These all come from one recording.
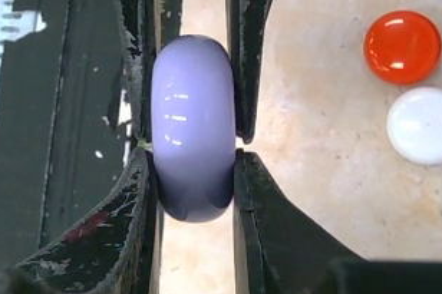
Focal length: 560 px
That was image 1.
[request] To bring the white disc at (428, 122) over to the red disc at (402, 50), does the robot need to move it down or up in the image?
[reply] up
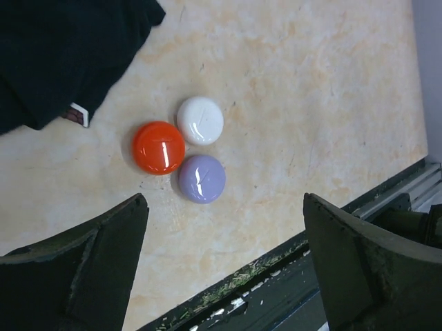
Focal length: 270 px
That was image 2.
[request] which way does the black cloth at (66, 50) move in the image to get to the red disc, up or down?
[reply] down
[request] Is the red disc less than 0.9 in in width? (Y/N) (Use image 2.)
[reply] N
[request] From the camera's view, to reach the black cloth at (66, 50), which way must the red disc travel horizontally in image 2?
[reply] left
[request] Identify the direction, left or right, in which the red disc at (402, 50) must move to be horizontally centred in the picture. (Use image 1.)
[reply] left
